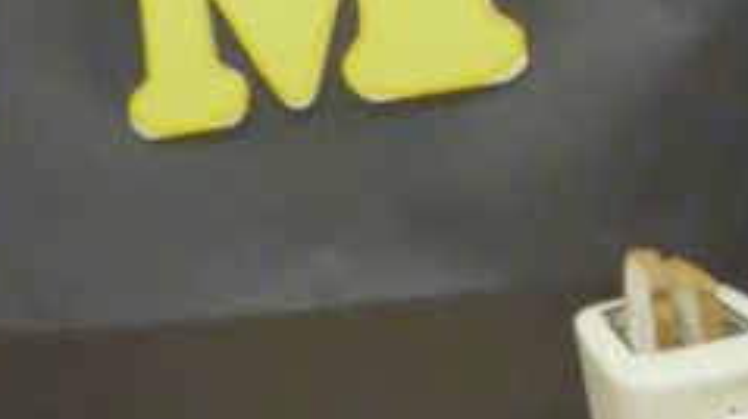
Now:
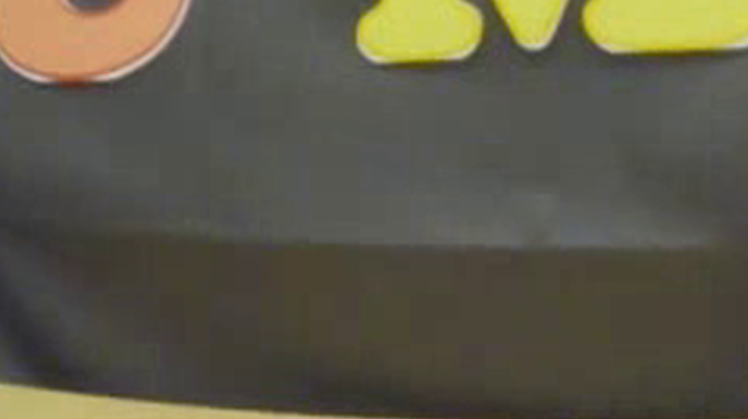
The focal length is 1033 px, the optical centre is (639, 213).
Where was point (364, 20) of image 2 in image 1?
[134, 96]
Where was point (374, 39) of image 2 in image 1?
[146, 114]
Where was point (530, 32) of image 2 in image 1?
[294, 91]
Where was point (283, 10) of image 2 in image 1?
[58, 95]
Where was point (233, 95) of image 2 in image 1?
[23, 186]
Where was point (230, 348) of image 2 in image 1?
out of view
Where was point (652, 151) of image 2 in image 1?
[429, 195]
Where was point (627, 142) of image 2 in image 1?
[404, 189]
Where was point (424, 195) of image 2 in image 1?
[216, 264]
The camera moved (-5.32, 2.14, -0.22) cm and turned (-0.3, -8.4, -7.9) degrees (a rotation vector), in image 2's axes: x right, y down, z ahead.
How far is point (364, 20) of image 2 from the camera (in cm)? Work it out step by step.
Same point in image 1: (134, 96)
Lens distortion: too large to triangulate
Depth ~ 86.0 cm
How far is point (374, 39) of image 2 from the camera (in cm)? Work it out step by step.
Same point in image 1: (146, 114)
Lens distortion: too large to triangulate
Depth ~ 85.9 cm
